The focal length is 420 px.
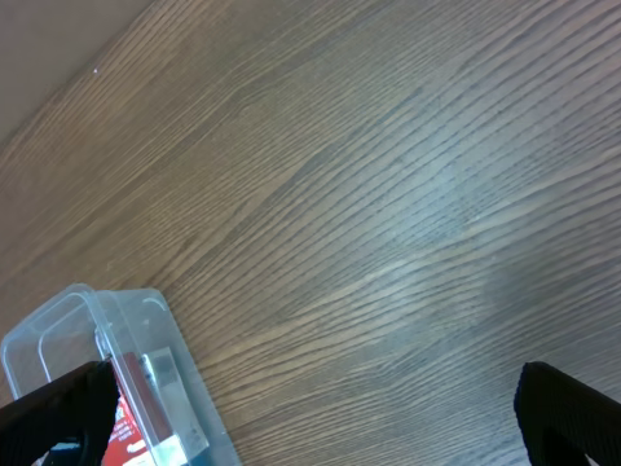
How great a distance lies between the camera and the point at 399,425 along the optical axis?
1.186 feet

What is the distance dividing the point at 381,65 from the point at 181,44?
223 mm

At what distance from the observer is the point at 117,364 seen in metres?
0.350

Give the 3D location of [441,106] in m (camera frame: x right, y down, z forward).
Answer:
(0.111, -0.106, 0.352)

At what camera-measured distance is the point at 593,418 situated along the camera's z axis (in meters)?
0.069

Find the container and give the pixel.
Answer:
(95, 343)

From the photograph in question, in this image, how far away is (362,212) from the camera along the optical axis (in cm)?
37.6

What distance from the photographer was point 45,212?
523 mm

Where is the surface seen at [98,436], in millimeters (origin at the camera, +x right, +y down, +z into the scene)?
(-45, 44, 89)

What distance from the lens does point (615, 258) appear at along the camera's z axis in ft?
1.003

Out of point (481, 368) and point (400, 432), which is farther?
point (400, 432)

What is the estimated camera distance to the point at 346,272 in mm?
381

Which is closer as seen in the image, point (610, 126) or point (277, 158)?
point (610, 126)

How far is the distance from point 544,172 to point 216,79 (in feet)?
1.049

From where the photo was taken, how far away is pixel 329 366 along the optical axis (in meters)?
0.385

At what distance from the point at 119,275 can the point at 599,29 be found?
50.7 cm

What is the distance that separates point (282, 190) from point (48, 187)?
0.323 meters
